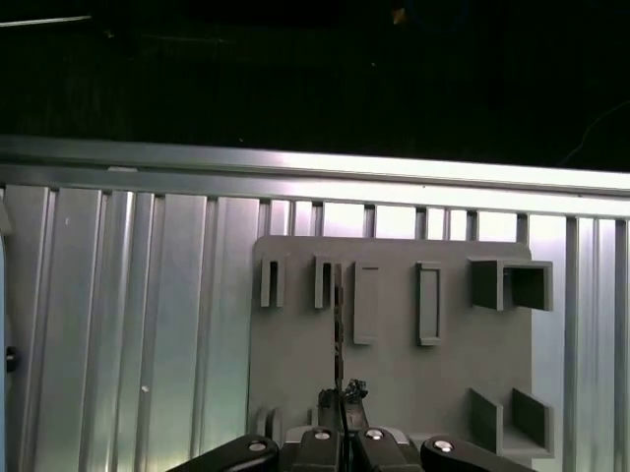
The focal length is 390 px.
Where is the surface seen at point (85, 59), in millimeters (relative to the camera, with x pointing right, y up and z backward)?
(-642, 512, -1084)

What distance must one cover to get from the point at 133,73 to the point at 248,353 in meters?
1.08

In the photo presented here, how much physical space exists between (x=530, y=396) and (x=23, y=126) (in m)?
1.34

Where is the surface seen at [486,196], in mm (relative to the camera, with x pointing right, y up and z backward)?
(133, 35, -299)

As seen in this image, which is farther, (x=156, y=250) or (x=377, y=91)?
(x=377, y=91)

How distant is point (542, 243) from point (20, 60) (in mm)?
1363

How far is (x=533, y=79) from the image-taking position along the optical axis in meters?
1.12

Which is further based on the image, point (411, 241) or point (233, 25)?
point (233, 25)

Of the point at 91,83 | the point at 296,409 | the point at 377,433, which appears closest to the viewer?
the point at 377,433

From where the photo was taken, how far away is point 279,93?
3.593ft

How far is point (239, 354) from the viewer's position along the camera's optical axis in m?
0.28

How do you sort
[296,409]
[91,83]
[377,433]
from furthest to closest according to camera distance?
1. [91,83]
2. [296,409]
3. [377,433]

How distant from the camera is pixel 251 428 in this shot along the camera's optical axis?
280 mm

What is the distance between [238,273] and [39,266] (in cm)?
14.6

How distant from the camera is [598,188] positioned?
0.988 ft

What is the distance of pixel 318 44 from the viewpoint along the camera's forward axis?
1.11 meters

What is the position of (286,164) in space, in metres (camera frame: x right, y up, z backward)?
(-0.020, 0.058, -0.294)

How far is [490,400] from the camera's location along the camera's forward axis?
0.26 meters

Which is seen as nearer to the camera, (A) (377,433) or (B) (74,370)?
(A) (377,433)

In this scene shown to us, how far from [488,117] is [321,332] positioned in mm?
1053

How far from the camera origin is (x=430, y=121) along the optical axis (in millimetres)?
1105

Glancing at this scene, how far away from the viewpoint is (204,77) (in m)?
1.09

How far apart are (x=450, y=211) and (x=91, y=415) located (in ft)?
1.01
